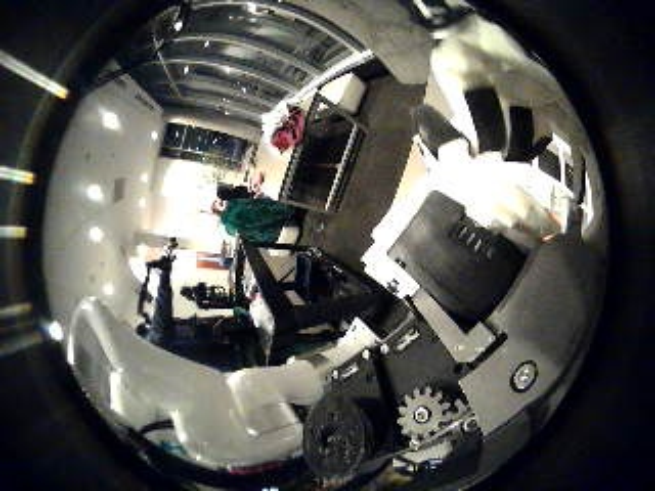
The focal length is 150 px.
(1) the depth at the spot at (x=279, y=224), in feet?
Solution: 5.8
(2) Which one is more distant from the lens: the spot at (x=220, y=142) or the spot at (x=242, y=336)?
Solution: spot at (x=220, y=142)
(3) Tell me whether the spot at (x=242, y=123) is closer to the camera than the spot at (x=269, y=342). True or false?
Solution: false
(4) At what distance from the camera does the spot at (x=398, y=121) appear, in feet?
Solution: 3.3
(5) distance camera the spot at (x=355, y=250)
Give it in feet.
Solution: 4.2
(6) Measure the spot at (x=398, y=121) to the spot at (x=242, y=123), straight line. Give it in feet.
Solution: 19.2
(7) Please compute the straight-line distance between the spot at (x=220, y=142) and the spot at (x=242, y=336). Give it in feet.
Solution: 21.9
